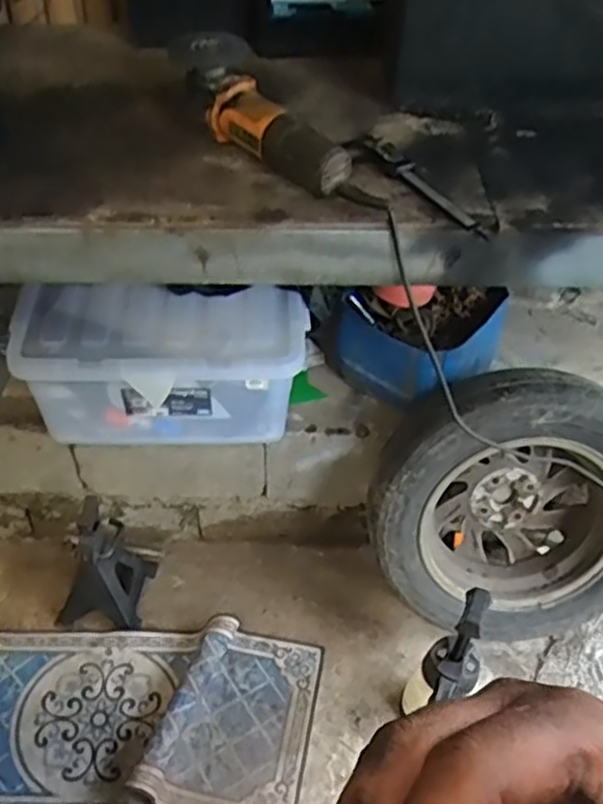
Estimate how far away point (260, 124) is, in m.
0.80
